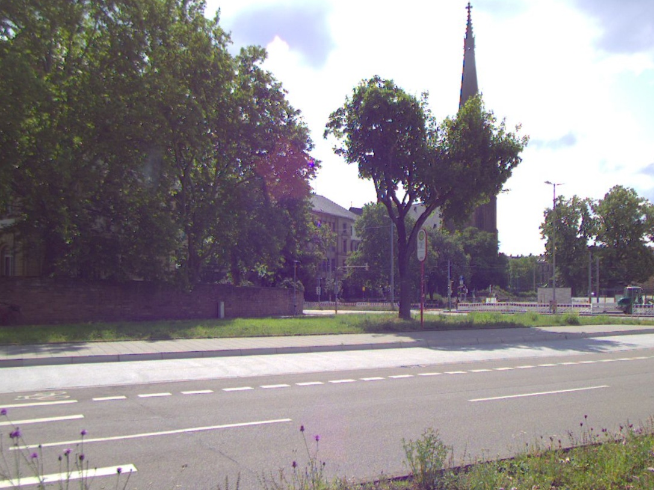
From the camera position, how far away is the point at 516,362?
12975mm

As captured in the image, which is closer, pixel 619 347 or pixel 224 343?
pixel 224 343

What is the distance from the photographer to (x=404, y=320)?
71.4 feet

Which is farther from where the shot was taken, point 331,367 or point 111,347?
point 111,347

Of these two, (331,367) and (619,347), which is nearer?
(331,367)

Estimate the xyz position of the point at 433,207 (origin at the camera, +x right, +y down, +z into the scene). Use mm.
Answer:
(5042, -1684, 28173)

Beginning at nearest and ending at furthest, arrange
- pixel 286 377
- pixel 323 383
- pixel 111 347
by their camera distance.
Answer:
pixel 323 383 → pixel 286 377 → pixel 111 347

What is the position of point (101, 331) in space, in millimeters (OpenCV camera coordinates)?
(-6468, 2391, 16870)

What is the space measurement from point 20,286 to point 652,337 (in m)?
27.4

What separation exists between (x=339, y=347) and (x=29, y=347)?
7.75 m

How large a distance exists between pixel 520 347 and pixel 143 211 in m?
21.2

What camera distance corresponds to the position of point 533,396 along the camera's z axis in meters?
8.22

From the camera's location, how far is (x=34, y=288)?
29358mm

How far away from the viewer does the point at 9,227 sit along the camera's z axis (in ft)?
116

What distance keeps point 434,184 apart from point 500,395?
19882 mm

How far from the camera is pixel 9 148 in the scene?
24.4 metres

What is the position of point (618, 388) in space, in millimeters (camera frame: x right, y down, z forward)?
(4421, 2086, 8883)

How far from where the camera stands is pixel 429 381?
10016mm

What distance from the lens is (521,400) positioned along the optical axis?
794 cm

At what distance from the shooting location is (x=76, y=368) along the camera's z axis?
38.4 ft

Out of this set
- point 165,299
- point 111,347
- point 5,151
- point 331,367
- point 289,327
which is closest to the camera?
point 331,367

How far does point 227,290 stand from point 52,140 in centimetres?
1899

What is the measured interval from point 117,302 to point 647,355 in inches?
1092
